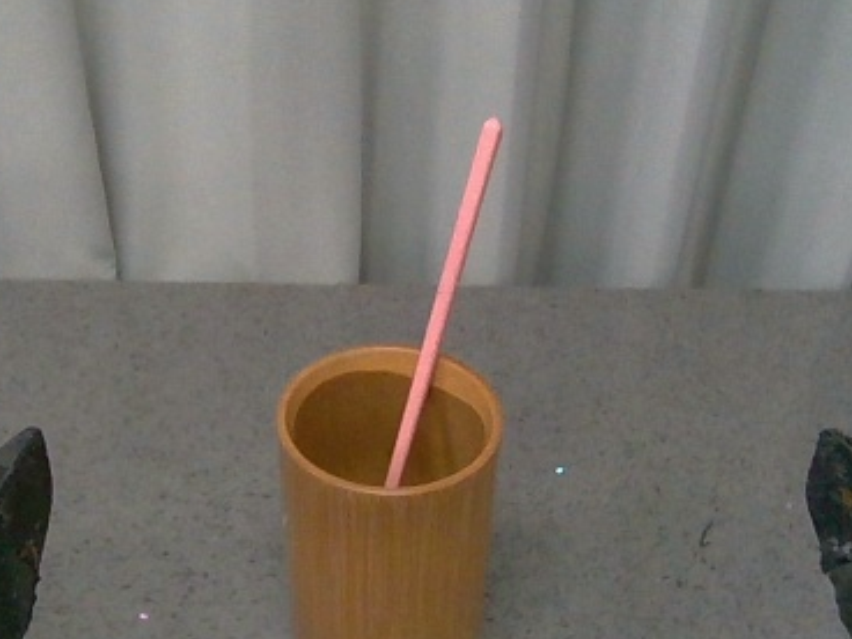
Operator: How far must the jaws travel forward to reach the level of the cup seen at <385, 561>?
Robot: 6 in
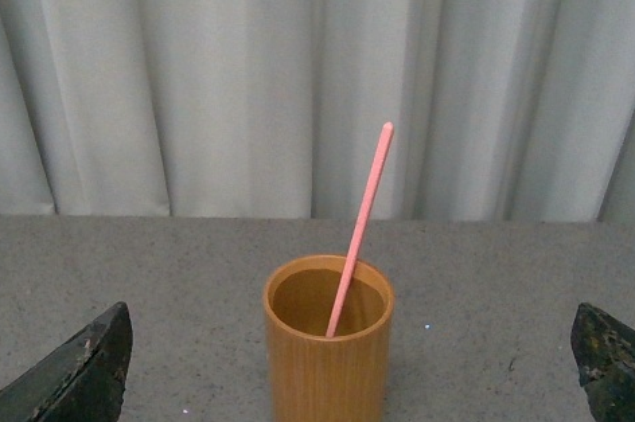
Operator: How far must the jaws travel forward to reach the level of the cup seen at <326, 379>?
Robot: 6 in
